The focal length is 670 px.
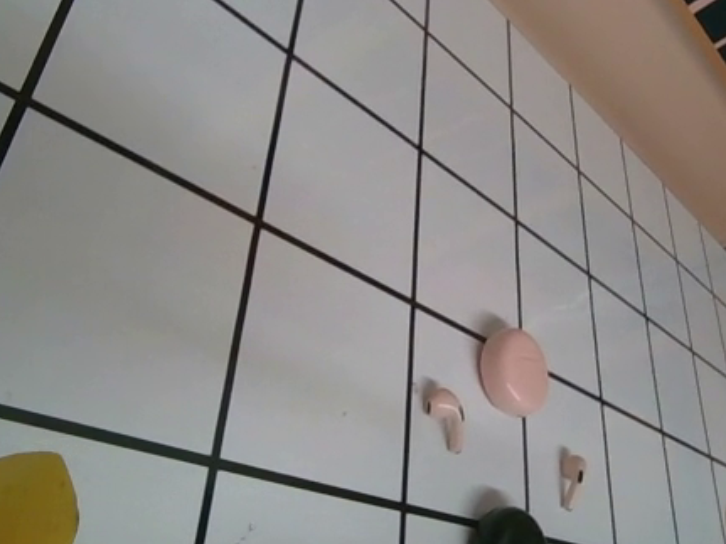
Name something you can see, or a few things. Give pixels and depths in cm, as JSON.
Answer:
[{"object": "closed pink case", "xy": [512, 369], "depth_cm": 36.2}]

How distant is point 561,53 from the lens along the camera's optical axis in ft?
1.951

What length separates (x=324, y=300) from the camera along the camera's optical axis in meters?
0.302

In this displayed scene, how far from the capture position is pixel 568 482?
39.9 cm

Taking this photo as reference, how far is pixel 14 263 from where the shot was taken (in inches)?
8.32

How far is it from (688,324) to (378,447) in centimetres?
46.6

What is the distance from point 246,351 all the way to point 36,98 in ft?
0.386

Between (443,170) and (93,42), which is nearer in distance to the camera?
(93,42)

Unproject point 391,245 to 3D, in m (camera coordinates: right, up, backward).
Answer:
(0.015, 0.014, -0.347)

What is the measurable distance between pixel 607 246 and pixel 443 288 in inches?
9.70

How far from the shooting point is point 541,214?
19.03 inches

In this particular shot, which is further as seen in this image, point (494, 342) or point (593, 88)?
point (593, 88)

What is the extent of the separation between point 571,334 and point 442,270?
14.2cm

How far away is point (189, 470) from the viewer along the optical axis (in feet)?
0.765

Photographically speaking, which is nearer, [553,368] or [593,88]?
[553,368]

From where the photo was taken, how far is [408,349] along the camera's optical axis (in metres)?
0.333

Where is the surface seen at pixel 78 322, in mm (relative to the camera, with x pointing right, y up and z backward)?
(-92, -16, -220)

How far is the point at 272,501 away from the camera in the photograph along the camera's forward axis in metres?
0.253
